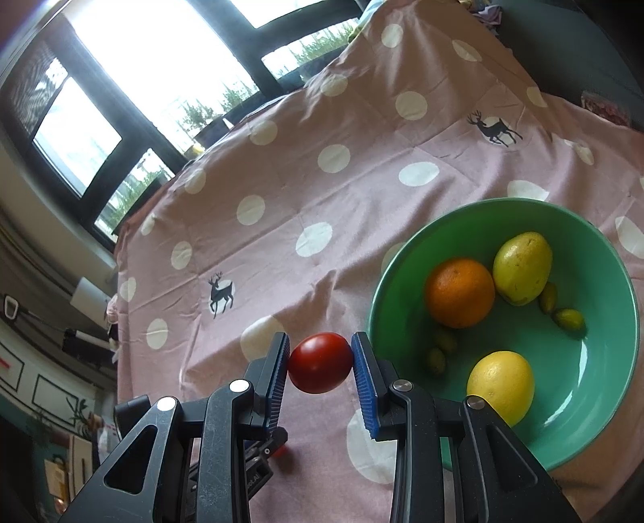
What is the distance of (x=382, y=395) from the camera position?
0.074 m

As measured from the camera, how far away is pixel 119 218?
100.8 cm

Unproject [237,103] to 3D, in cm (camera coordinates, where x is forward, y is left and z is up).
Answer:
(93.5, 39.8, 82.2)

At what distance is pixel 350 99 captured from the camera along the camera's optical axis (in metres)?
0.417

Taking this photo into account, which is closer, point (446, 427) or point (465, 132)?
point (446, 427)

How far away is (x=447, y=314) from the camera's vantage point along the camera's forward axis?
0.171m

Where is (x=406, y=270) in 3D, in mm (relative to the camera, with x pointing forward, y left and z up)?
(187, -68, 4)

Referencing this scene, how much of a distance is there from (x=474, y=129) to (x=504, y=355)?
0.402 m

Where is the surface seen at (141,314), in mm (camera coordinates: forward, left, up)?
(456, 408, -89)

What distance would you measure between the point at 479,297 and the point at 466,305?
0.043 feet

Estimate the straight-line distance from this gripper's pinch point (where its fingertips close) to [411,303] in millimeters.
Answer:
101

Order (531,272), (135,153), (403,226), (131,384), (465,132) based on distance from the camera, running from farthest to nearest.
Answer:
(135,153) > (131,384) > (465,132) > (403,226) > (531,272)

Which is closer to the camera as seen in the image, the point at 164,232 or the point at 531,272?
the point at 531,272

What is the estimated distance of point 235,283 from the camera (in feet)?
1.355

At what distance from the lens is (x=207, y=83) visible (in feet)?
2.669

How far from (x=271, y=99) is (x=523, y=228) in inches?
44.94

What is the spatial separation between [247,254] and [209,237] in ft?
0.397

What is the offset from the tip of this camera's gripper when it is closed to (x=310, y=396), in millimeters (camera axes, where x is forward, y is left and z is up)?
(99, 11, -85)

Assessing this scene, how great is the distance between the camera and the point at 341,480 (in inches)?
6.15

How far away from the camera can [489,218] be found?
0.542 ft

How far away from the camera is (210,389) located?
0.288 m

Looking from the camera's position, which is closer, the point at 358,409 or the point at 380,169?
the point at 358,409

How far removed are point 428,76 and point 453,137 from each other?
0.480 feet

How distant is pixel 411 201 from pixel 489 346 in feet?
0.691

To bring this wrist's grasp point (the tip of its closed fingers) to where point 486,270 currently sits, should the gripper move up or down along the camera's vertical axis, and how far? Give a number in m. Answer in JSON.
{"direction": "up", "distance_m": 0.041}

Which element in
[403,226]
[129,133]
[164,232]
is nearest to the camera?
[403,226]

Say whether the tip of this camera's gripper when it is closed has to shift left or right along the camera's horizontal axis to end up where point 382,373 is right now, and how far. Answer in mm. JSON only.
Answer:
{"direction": "right", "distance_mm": 23}
